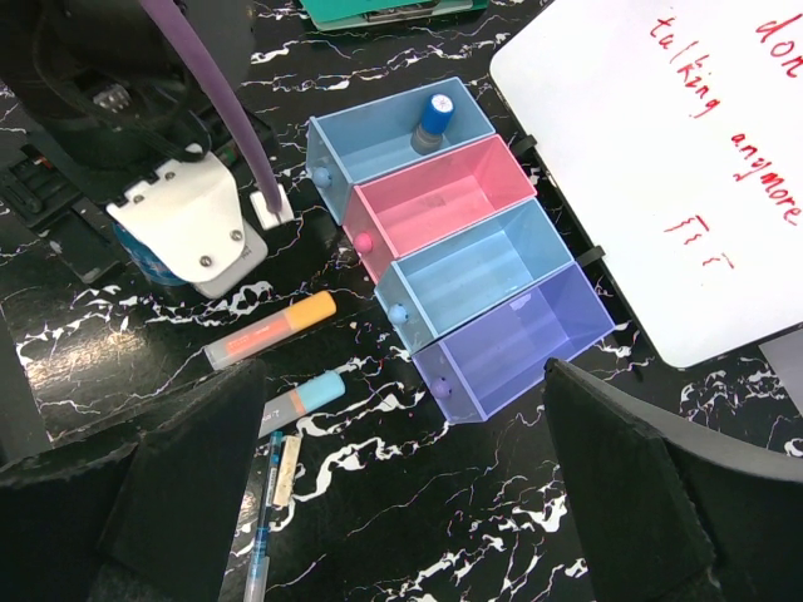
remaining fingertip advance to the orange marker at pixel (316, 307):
20.3 cm
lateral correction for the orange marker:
7.8 cm left
